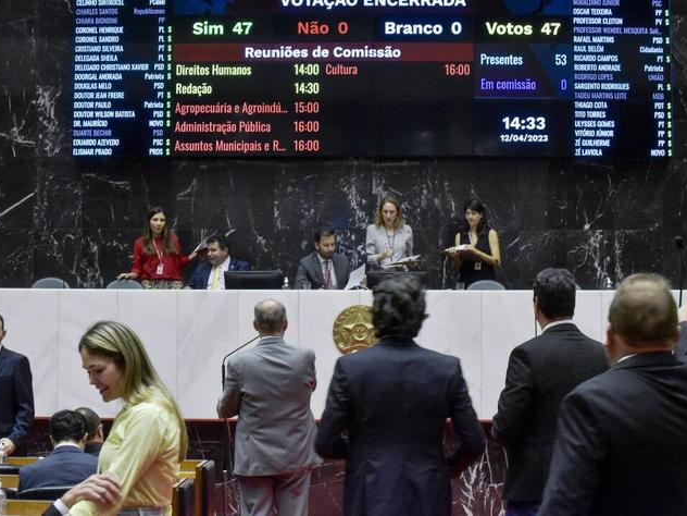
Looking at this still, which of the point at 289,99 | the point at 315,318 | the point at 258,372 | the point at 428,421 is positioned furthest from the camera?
the point at 289,99

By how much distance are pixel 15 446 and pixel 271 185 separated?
5.51 m

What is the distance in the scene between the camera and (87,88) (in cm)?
1191

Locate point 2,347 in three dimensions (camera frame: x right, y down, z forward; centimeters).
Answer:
(-240, 63, 777)

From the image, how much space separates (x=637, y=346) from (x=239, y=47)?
9.56 meters

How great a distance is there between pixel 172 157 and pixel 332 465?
15.0 ft

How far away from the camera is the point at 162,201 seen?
12.4 m

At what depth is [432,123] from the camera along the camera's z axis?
38.9ft

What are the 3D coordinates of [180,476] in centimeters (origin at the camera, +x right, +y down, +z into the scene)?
(-92, 123, 624)

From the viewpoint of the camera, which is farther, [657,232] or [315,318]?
[657,232]

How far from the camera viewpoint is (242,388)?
6.23m

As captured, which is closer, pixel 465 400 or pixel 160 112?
pixel 465 400

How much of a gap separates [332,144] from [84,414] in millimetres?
6357

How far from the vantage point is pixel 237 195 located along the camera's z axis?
12431 mm

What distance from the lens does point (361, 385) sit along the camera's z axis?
3.96 m

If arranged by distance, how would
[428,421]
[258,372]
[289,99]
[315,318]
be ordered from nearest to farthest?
[428,421], [258,372], [315,318], [289,99]

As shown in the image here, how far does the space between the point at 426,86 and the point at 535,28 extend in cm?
131

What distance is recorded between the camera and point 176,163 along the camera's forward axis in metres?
12.4

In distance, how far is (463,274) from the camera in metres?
11.5

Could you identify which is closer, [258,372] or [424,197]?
[258,372]

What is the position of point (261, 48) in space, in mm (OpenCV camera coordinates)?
(-876, -2234, 11782)

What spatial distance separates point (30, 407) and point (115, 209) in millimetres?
5032

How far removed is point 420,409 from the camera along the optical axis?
3957 millimetres
